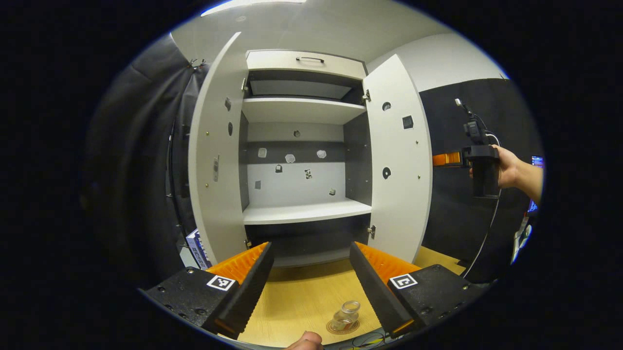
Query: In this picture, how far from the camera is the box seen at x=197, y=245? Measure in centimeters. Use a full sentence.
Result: The box seen at x=197, y=245 is at a depth of 41.5 cm.
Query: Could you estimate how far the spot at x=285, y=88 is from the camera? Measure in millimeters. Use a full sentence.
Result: Seen from the camera, the spot at x=285, y=88 lies at a depth of 618 mm.
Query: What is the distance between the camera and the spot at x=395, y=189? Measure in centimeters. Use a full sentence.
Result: In this image, the depth of the spot at x=395, y=189 is roughly 41.7 cm.
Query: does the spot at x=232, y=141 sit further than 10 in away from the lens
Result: yes
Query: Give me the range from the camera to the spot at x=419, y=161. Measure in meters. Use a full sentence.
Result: The estimated depth of the spot at x=419, y=161 from the camera is 0.323 m.
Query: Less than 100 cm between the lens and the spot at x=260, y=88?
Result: yes
